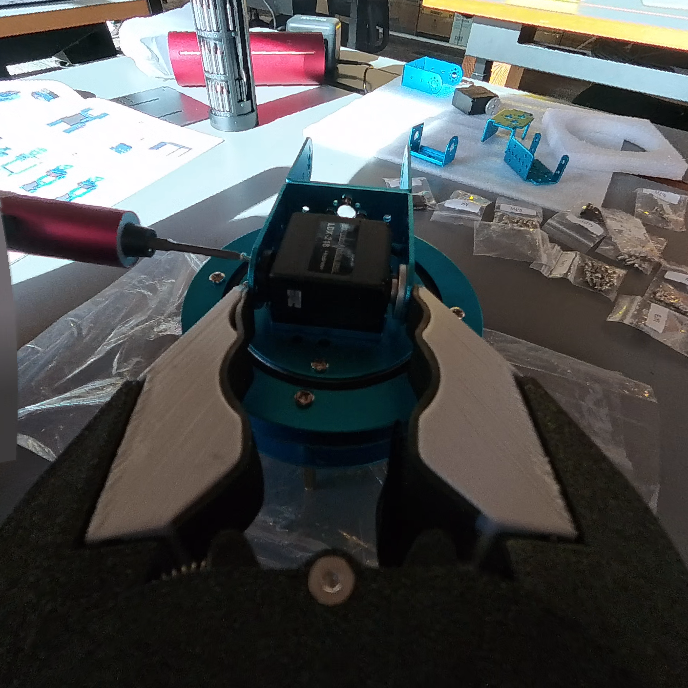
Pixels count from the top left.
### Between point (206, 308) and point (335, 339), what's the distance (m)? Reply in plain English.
Going straight from point (206, 308) to point (335, 339) covers 0.053 metres.

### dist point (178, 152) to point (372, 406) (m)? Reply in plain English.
A straight line from point (178, 152) to point (372, 406) would be 0.392 metres long.

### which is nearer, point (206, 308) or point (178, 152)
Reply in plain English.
Point (206, 308) and point (178, 152) differ in depth, and the closer of them is point (206, 308).

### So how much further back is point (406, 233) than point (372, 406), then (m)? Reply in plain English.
Point (406, 233) is more remote from the camera than point (372, 406) by 0.021 metres.

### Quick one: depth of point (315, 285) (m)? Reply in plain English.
Point (315, 285) is at a depth of 0.131 metres.

